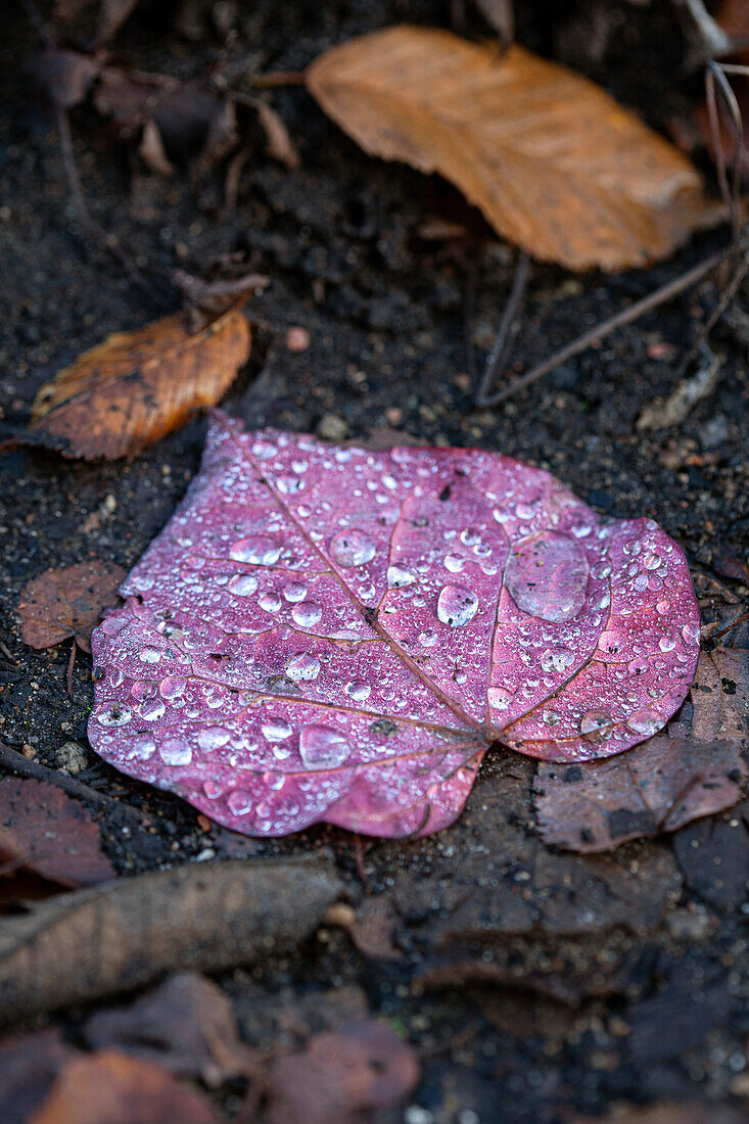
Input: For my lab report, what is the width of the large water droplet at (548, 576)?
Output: 10mm
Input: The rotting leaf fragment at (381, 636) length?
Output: 67mm
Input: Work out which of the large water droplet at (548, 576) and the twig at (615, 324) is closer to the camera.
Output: the large water droplet
